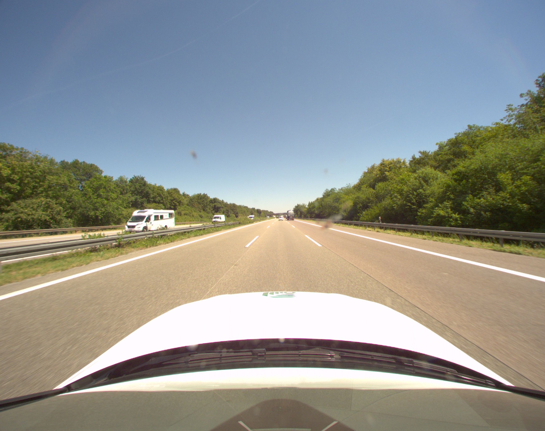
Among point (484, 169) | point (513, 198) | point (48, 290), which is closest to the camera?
point (48, 290)

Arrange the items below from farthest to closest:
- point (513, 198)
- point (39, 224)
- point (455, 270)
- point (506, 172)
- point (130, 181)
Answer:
point (130, 181), point (39, 224), point (506, 172), point (513, 198), point (455, 270)

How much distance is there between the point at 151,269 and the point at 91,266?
7.51 feet

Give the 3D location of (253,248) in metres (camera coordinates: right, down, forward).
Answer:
(-1.11, 1.63, 9.97)

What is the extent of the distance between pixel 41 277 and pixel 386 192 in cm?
3782

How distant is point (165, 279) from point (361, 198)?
1462 inches

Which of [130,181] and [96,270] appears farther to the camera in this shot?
[130,181]

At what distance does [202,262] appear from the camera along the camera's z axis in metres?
6.85

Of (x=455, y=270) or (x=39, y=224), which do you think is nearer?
(x=455, y=270)

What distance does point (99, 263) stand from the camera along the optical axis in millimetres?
7062

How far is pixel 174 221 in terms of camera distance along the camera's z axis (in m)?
29.8

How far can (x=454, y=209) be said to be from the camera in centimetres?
1733

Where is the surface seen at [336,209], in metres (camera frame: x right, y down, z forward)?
(15.63, -1.10, 52.88)

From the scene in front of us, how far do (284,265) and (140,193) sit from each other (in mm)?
62085

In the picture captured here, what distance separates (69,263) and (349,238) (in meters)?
13.4

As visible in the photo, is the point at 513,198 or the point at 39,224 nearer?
the point at 513,198

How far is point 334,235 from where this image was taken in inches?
609

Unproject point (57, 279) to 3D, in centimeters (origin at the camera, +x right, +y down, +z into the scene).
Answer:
(-566, 167, 527)

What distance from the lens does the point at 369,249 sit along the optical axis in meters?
8.95

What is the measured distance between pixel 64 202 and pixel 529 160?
55930mm

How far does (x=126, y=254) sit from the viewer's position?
8989mm

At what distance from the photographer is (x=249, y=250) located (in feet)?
30.1

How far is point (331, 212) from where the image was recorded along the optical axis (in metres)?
60.9
